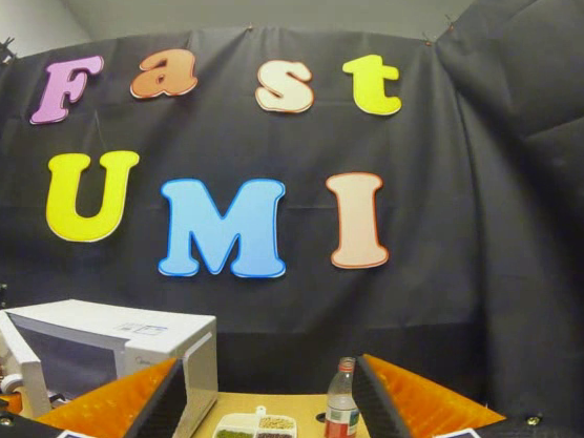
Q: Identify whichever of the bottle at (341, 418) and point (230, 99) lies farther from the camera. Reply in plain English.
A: Point (230, 99) is deeper.
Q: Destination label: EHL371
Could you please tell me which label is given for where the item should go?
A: EHL371
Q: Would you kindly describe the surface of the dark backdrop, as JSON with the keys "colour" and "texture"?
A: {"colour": "black", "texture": "creased"}
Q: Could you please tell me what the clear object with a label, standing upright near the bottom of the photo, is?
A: It is a bottle.
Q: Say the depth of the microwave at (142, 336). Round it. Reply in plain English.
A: Approximately 48cm.
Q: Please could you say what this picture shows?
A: It shows colourful letters on a dark, creased backdrop, above a table with a white appliance, a divided tray and an upright container, with orange gripper fingers in the foreground.
